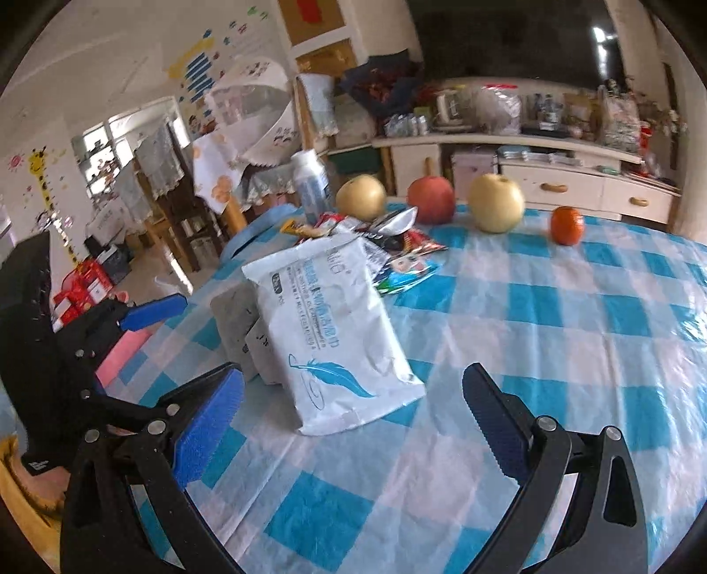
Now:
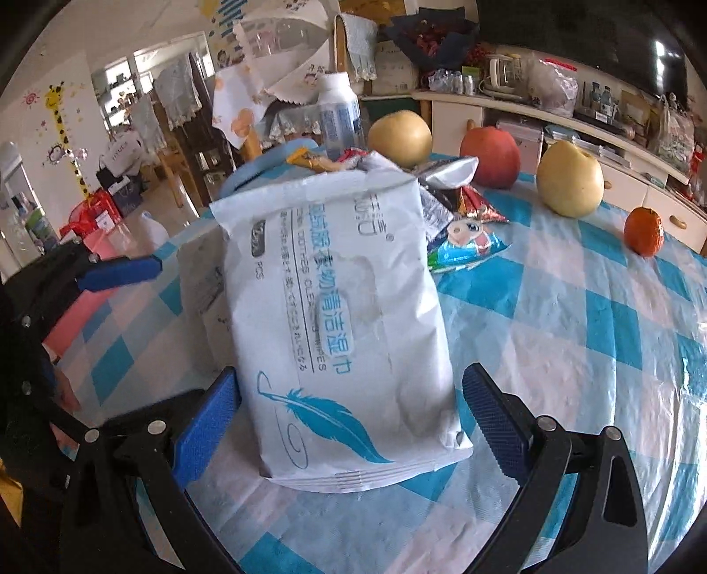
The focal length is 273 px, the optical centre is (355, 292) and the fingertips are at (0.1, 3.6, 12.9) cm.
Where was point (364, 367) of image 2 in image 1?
[345, 341]
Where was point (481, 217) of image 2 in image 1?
[424, 250]
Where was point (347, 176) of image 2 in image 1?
[321, 241]
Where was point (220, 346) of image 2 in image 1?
[259, 354]
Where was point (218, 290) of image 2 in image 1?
[249, 323]
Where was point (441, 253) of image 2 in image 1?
[391, 279]
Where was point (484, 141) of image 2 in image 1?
[423, 191]
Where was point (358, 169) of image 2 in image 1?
[327, 236]
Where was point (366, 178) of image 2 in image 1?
[331, 240]
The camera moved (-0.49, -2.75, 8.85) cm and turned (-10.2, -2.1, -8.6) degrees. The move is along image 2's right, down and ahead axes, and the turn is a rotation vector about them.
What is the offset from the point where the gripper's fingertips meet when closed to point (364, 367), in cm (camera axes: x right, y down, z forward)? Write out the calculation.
In image 1: (345, 341)
Lens distortion: small
Without the rotation = (345, 341) rotated by (10.2, 2.1, 8.6) degrees = (352, 291)
Shift in y = 291 - 367 = -76 px
Pixels from centre = 291 - 292 = -1 px
Depth = (focal length * move down - pixels from centre * move ahead) / shift = (273 * (-2.75) - (-1) * 8.85) / (-76) = (-750.75 - (-8.85)) / (-76) = -741.9 / (-76) = 9.8 cm
Right of the camera = (x - centre x) * depth / focal length = (364 - 355) * 9.8 / 273 = 0.3 cm
Down from the camera = (y - centre y) * depth / focal length = (367 - 292) * 9.8 / 273 = 2.7 cm
From the fingertips = (right, down, depth) - fingertips = (0.3, 2.7, 9.8) - (0.1, 3.6, 12.9) = (0.2, -0.9, -3.1) cm
Between the fingers? maybe
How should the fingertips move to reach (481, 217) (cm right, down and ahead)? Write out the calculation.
In image 1: (424, 250)
Lens distortion: too large to triangulate
Depth: about 21.0 cm
Right of the camera: about 10.8 cm
Down from the camera: about -6.4 cm
From the fingertips = (right, down, depth) - fingertips = (10.8, -6.4, 21.0) - (0.1, 3.6, 12.9) = (10.7, -10.0, 8.1) cm
Between the fingers? no
